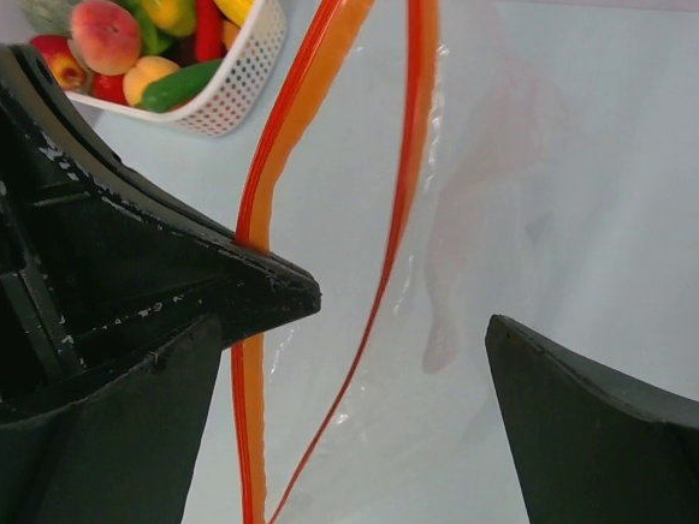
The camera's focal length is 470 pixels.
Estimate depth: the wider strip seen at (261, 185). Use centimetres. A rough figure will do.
approximately 16 centimetres
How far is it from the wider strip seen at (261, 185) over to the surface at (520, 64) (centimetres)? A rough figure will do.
approximately 39 centimetres
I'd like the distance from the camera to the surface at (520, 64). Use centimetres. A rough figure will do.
approximately 46 centimetres
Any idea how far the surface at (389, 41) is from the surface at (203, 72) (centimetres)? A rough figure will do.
approximately 21 centimetres
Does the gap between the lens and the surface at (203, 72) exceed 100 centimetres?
nope
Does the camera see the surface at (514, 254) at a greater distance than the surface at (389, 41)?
nope
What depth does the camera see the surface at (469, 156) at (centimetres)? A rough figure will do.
approximately 45 centimetres
